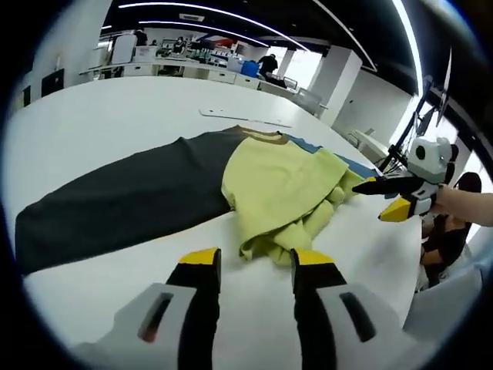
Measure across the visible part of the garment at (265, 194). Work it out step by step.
True span ≈ 14.7 cm
Edges: (223, 173), (326, 225)
Span in the image = √((326 − 223)² + (225 − 173)²) = 115 px
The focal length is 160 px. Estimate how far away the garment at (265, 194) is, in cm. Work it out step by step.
Distance = focal length × true span ÷ span in the image = 160 × 14.7 ÷ 115 = 20.5 cm
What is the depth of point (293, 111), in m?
0.74
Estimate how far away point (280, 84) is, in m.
2.47
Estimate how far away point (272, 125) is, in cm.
45.0
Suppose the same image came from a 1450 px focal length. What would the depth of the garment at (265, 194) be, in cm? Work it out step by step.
Distance = focal length × true span ÷ span in the image = 1450 × 14.7 ÷ 115 = 185.3 cm
